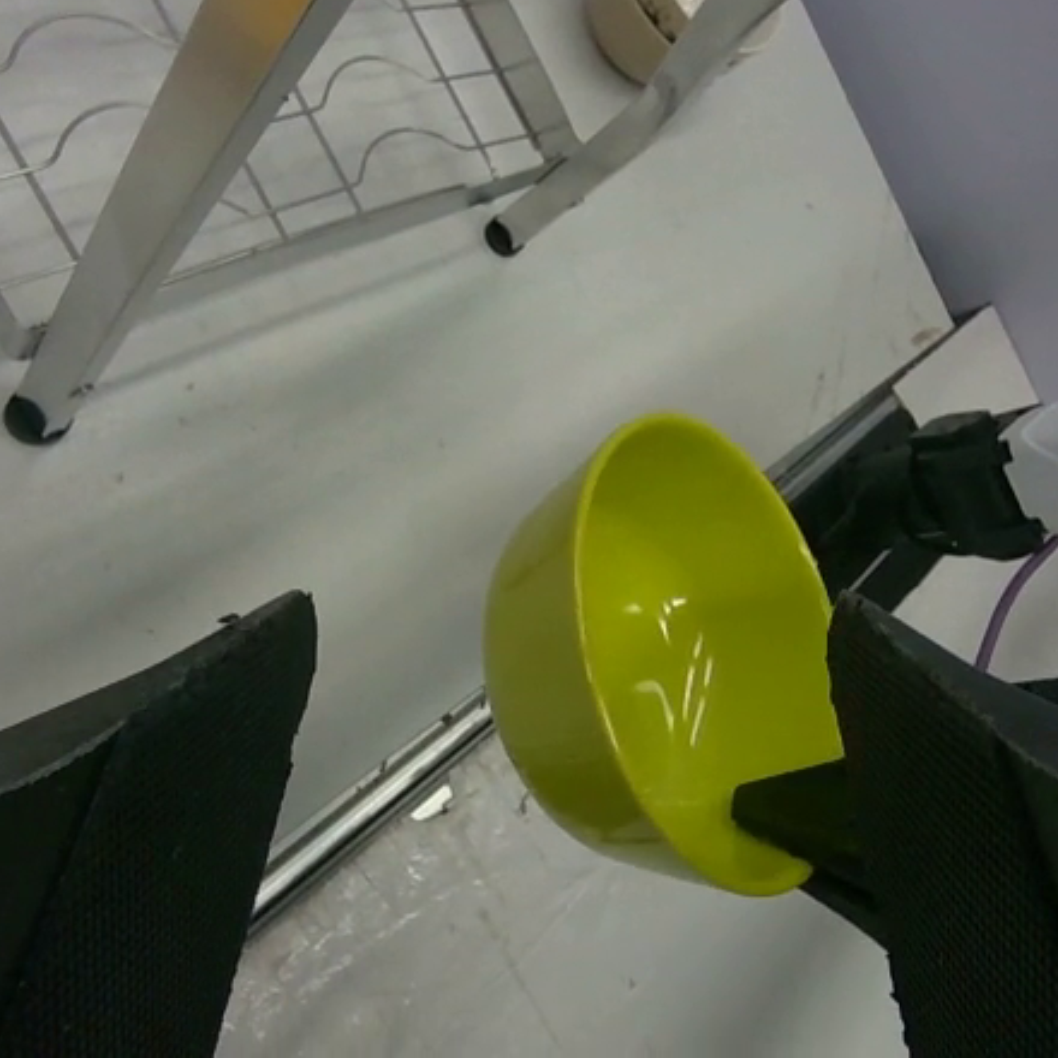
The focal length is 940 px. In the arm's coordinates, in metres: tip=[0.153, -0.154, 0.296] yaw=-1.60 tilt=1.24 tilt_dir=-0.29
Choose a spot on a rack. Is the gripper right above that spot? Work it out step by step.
Rack: at (347, 109)
Going straight down, the gripper lands at: (144, 729)
Gap right in the image ≈ 0.038 m
Gap up in the image ≈ 0.280 m
Image right, in the arm's axes = (cos(yaw), sin(yaw)) = (cos(-1.60), sin(-1.60)) = (-0.029, -1.000)
Image up, in the arm's axes = (-sin(yaw), cos(yaw)) = (1.000, -0.029)
Move = gap right × image right + gap up × image up = 0.038 × (-0.029, -1.000) + 0.280 × (1.000, -0.029) = (0.279, -0.046) m
New position = tip + move = (0.153, -0.154) + (0.279, -0.046) = (0.432, -0.200) m
Distance to move = √(0.279² + (-0.046)²) = 0.283 m
Lined up (within 0.02 m)? 0.283 ≥ 0.02, so no
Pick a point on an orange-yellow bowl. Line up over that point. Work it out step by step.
Orange-yellow bowl: at (657, 614)
Going straight down, the gripper lands at: (144, 729)
Gap right in the image ≈ 0.096 m
Gap up in the image ≈ 0.028 m
Image right, in the arm's axes = (cos(yaw), sin(yaw)) = (cos(-1.60), sin(-1.60)) = (-0.029, -1.000)
Image up, in the arm's axes = (-sin(yaw), cos(yaw)) = (1.000, -0.029)
Move = gap right × image right + gap up × image up = 0.096 × (-0.029, -1.000) + 0.028 × (1.000, -0.029) = (0.025, -0.097) m
New position = tip + move = (0.153, -0.154) + (0.025, -0.097) = (0.178, -0.251) m
Distance to move = √(0.025² + (-0.097)²) = 0.100 m
Lined up already (within 0.02 m)? 0.100 ≥ 0.02, so no
